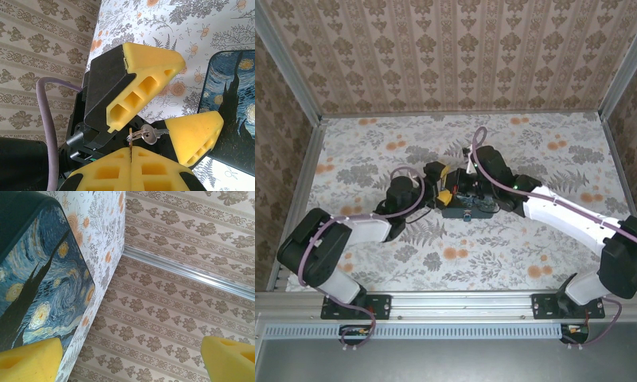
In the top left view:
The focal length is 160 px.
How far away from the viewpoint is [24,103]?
0.553 metres

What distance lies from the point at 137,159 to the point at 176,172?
0.74 inches

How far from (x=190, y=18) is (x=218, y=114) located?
0.777 ft

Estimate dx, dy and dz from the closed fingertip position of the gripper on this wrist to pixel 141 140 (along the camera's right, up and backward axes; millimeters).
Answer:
(12, -12, -70)

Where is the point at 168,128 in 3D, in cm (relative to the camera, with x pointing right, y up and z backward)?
(4.7, -3.8, -18.0)

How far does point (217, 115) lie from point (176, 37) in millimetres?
223

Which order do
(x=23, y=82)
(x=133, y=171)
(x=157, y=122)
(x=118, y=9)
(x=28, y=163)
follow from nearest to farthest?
(x=133, y=171), (x=28, y=163), (x=157, y=122), (x=118, y=9), (x=23, y=82)

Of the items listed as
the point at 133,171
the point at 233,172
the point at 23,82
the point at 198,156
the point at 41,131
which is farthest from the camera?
the point at 41,131

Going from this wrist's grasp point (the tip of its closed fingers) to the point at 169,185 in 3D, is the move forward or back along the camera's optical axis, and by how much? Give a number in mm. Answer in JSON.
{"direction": "back", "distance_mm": 35}

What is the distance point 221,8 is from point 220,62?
14.9cm

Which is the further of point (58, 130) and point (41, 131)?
point (58, 130)

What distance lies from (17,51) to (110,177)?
605 millimetres

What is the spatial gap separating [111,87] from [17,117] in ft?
1.984

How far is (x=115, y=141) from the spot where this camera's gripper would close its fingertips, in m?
0.035

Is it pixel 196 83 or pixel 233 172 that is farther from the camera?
pixel 196 83

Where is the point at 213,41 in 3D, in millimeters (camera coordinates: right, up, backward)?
(151, 95, -271)

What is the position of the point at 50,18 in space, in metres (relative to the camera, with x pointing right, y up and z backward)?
(-0.289, 0.284, -0.568)

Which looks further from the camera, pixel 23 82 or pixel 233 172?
pixel 23 82

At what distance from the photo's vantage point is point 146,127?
0.179 metres

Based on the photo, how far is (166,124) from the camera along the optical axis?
185 millimetres

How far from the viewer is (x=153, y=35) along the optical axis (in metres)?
0.376

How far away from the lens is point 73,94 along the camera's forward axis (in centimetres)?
66.8

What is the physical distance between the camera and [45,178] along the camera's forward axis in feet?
0.464

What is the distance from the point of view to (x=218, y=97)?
0.184m

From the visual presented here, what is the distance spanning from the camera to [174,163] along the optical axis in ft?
0.229

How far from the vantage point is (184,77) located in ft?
0.986

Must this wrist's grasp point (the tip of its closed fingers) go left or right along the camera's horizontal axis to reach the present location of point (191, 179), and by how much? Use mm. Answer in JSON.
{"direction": "right", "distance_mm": 22}
